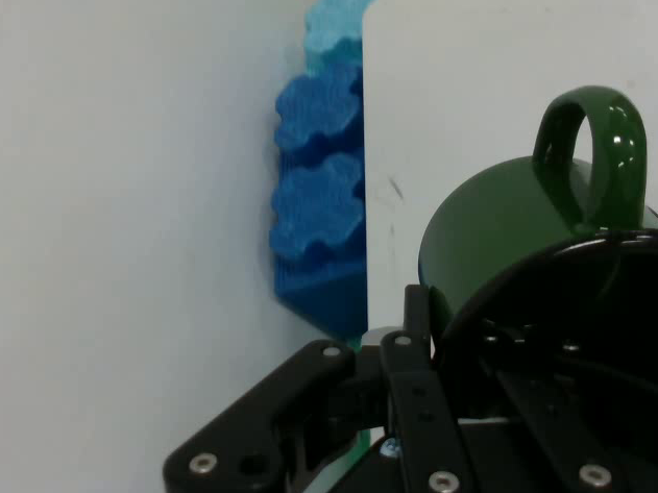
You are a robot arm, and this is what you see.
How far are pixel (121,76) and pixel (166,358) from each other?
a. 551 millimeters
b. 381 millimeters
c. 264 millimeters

c

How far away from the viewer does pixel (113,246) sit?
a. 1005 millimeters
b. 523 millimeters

b

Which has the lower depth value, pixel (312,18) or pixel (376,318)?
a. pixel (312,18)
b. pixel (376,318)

b

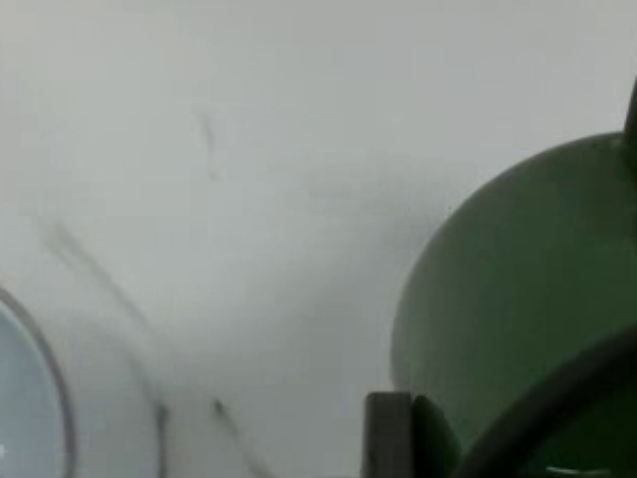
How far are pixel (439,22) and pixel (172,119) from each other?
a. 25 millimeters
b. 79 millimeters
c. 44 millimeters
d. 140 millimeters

b

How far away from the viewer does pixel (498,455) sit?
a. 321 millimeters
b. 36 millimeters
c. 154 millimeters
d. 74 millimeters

c

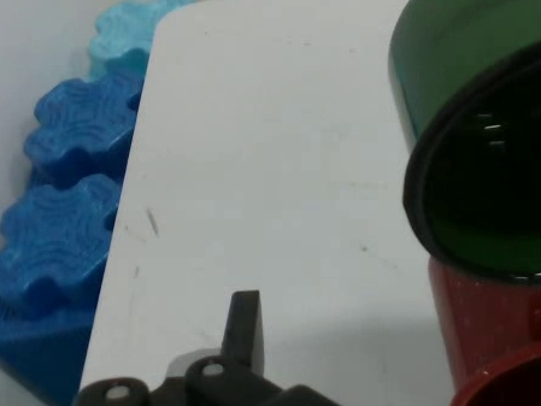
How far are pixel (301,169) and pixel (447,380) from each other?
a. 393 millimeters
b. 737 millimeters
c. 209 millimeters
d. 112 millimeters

c

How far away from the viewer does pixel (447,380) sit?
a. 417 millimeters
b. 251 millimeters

a

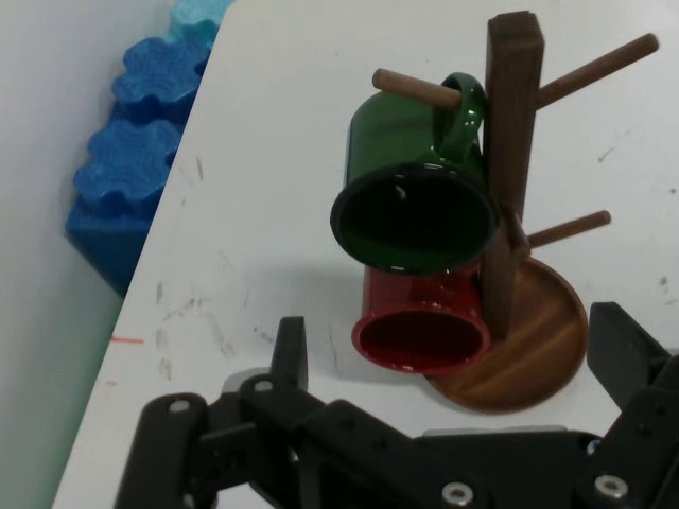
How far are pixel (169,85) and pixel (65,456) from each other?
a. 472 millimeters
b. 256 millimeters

a

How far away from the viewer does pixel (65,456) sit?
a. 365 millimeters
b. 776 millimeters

b

